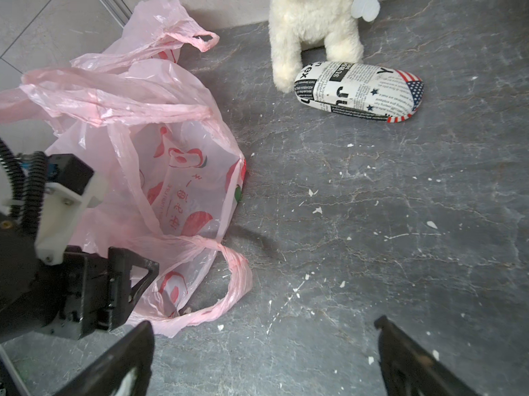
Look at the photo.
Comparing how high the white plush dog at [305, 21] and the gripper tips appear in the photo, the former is higher.
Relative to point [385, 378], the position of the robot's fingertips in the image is higher.
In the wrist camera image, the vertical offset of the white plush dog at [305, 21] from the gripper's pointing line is 5.9 inches up.
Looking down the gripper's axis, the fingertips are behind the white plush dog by 11.1 inches.
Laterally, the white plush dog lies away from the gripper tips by 1.6 inches to the right.
